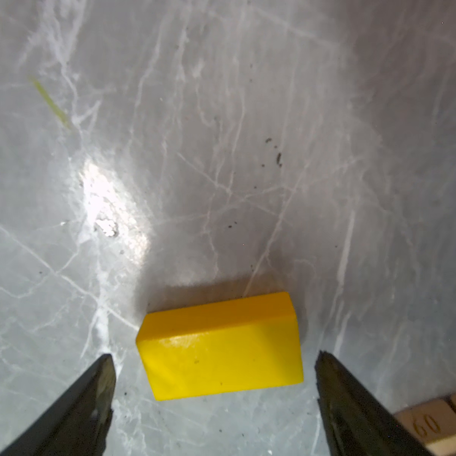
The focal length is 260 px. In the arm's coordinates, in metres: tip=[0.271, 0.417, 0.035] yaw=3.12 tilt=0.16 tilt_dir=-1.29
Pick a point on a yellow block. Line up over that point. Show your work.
Yellow block: at (220, 347)
Spot straight below the gripper: (214, 359)
Error right in the picture ≈ 0.003 m
Error up in the picture ≈ 0.005 m
Picture right, in the arm's axes = (cos(yaw), sin(yaw)) = (cos(3.12), sin(3.12)) = (-1.000, 0.022)
Picture up, in the arm's axes = (-sin(yaw), cos(yaw)) = (-0.022, -1.000)
Move = error right × picture right + error up × picture up = 0.003 × (-1.000, 0.022) + 0.005 × (-0.022, -1.000) = (-0.003, -0.005) m
New position = tip + move = (0.271, 0.417) + (-0.003, -0.005) = (0.268, 0.412) m
Distance to move = √((-0.003)² + (-0.005)²) = 0.006 m
Lined up before moving (within 0.02 m)? 0.006 < 0.02, so yes
